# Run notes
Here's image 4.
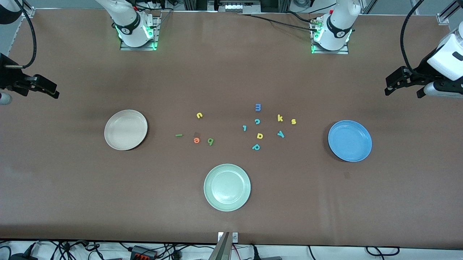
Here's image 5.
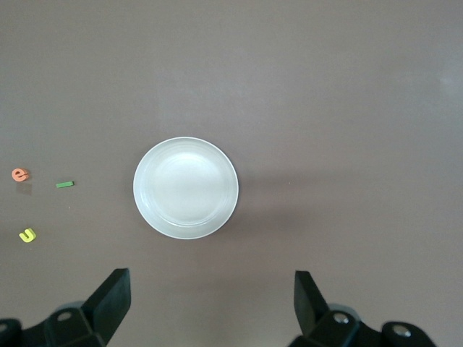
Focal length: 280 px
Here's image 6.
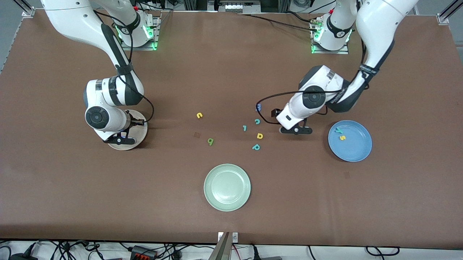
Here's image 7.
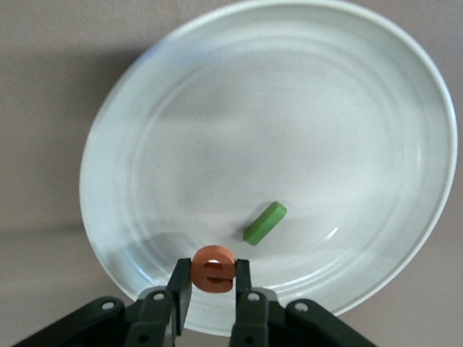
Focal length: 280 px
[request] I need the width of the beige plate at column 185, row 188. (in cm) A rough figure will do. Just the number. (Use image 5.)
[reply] 20
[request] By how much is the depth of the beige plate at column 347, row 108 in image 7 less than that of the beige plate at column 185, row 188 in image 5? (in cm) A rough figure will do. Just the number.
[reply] 40
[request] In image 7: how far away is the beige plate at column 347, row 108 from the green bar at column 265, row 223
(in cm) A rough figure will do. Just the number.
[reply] 8
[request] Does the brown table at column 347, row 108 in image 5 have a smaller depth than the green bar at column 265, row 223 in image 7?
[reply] no
